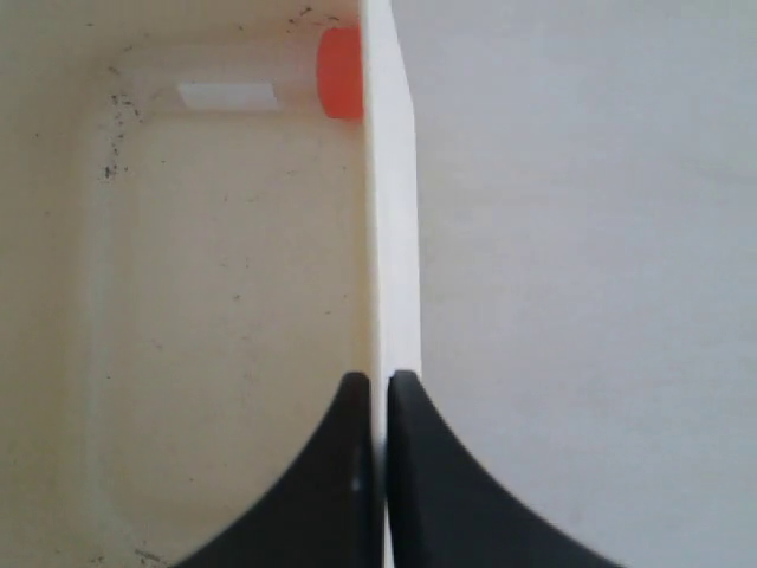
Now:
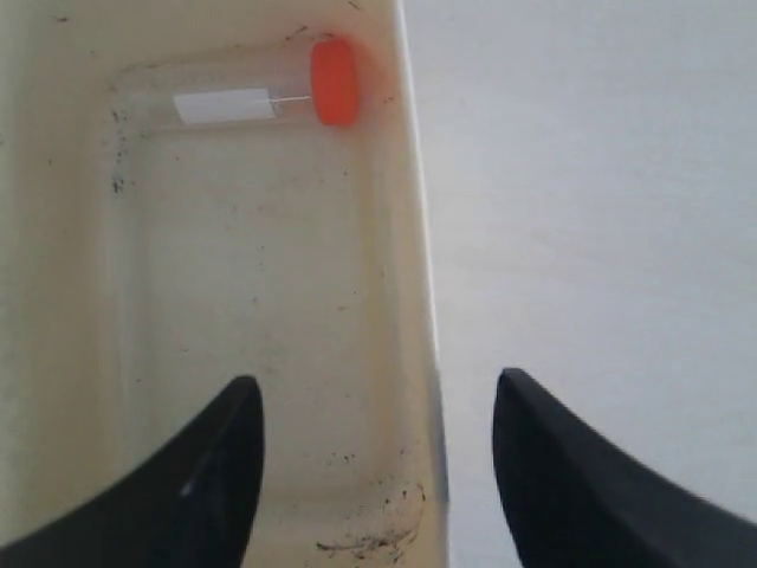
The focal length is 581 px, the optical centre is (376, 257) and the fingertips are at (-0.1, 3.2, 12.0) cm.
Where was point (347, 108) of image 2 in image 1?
[351, 101]
